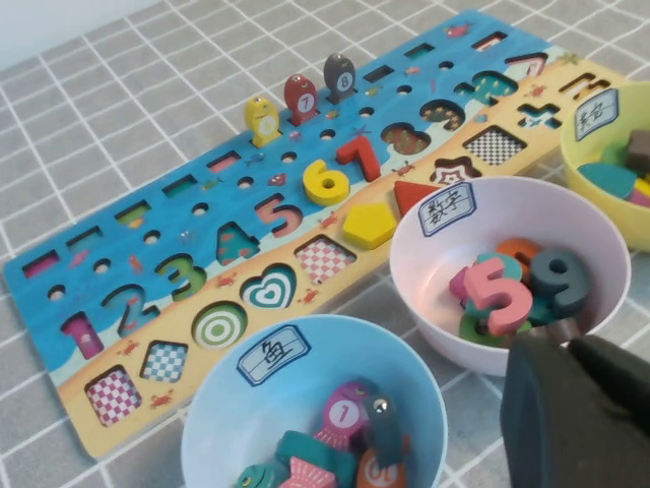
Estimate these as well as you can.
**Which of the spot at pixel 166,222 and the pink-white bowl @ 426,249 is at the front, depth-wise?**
pink-white bowl @ 426,249

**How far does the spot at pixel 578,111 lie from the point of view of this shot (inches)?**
15.5

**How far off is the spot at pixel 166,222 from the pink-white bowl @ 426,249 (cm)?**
18.9

